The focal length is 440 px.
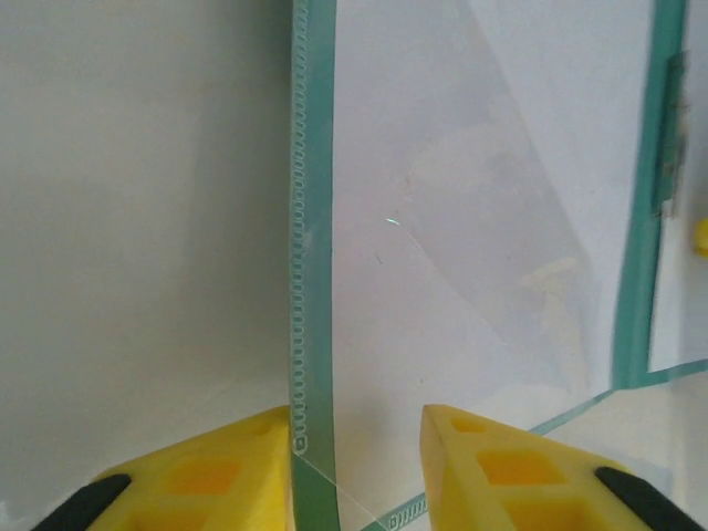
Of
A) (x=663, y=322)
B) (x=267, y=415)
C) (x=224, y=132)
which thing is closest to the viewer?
(x=267, y=415)

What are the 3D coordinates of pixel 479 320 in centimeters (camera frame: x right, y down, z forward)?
(4.9, 2.2, 17.0)

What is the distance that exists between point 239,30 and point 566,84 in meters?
0.152

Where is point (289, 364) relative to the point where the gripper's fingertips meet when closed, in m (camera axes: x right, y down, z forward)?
(-0.020, -0.006, 0.031)

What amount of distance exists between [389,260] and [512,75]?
94mm

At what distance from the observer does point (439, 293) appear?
155 mm

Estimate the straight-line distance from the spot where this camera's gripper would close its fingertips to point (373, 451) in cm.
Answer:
5.6

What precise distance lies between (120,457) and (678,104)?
333 millimetres

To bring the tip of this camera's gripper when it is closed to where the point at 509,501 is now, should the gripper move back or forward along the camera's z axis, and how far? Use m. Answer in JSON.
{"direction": "back", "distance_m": 0.036}

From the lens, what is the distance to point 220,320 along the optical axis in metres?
0.112

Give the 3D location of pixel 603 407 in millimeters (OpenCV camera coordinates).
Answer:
(142, 81, 245)

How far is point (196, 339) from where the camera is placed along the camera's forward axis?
10.9cm

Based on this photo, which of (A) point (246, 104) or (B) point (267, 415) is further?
(A) point (246, 104)

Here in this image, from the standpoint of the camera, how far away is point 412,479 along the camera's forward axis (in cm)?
15.6

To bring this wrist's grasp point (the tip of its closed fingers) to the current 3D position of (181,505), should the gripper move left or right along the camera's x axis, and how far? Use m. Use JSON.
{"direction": "left", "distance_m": 0.025}

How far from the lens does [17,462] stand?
0.294 ft

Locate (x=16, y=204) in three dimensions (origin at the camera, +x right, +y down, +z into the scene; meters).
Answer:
(-0.068, -0.012, 0.086)

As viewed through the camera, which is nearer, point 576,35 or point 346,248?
point 346,248

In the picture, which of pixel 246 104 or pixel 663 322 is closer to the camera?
pixel 246 104

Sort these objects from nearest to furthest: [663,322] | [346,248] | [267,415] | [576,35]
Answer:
[267,415]
[346,248]
[576,35]
[663,322]

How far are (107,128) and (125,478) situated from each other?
0.071m

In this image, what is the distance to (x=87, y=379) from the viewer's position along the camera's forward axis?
9.6 cm

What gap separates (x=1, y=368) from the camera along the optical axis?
8.7cm

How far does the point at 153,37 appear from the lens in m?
0.097

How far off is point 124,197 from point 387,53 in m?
0.087

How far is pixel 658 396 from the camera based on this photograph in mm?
293

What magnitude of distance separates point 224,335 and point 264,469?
0.175 feet
